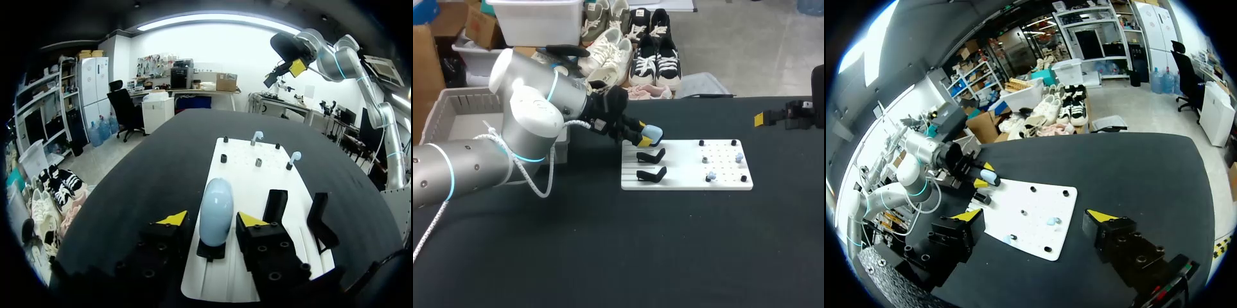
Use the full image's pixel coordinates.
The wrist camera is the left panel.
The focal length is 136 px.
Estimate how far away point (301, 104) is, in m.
1.908
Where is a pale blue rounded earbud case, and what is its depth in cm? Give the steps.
Pixel: (215, 212)
Opposite edges: (199, 211), (233, 213)
Size in the image = sqrt((233 - 199)^2 + (213 - 211)^2) = 34 px
Physical size ≈ 2.3 cm
Depth = focal length * physical size / size in the image = 136 * 2.3 / 34 = 9.2 cm
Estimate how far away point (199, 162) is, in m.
0.242
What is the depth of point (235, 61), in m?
2.294
